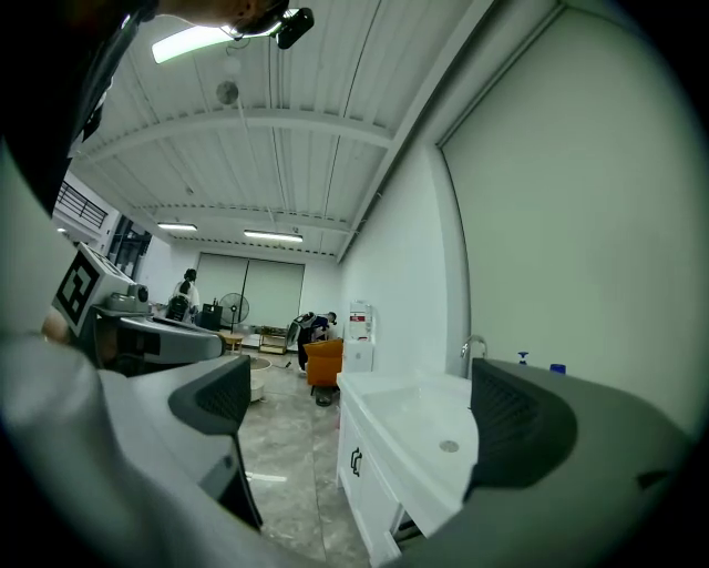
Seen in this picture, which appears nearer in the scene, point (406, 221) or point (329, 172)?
point (406, 221)

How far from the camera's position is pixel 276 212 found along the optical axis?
8.811 ft

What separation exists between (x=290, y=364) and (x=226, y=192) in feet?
10.882

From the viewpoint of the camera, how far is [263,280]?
4097mm

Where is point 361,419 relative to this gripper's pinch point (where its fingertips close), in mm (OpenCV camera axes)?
(24, 365, 309)

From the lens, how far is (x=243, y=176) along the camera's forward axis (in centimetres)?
183.6

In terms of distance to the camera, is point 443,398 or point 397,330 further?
point 397,330

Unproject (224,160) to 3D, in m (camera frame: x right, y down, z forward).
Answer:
(-1.670, -1.526, 1.504)

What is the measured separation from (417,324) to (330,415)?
137.2 cm

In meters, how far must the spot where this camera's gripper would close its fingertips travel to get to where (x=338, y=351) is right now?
2.067

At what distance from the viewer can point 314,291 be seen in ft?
14.260

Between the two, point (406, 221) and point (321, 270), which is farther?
point (321, 270)

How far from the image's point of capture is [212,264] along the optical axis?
150.65 inches

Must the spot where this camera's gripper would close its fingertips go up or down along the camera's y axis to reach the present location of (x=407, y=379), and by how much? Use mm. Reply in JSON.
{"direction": "down", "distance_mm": 458}

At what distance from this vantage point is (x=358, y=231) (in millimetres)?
3061

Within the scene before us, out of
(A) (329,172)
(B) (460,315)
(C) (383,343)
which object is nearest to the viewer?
(B) (460,315)

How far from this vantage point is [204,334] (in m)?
0.118

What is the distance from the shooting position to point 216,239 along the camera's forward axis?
11.859 ft

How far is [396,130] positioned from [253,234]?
2785 mm

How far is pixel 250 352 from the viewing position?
3.331 meters

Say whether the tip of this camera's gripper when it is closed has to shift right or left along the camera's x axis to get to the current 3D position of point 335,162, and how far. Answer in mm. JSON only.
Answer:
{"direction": "left", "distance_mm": 242}

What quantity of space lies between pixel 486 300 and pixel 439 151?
1.223 metres

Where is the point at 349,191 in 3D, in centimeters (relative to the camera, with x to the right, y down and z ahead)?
(-9.5, -127.3, 220.9)

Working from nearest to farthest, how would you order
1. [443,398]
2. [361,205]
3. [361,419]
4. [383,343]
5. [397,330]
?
1. [361,419]
2. [443,398]
3. [397,330]
4. [383,343]
5. [361,205]

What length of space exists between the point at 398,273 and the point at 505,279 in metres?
0.827

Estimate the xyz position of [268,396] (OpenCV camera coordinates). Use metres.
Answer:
(-1.040, 1.377, 1.615)

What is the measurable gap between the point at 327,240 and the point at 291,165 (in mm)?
2069
